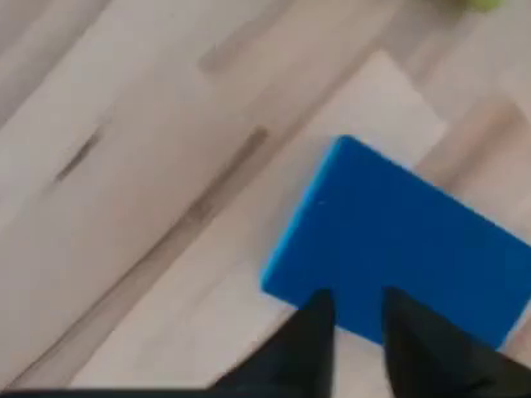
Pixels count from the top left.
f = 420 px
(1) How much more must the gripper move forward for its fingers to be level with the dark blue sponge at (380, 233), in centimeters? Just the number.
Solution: 4.7
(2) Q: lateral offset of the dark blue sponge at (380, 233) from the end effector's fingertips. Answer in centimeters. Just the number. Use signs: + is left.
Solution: -1.1
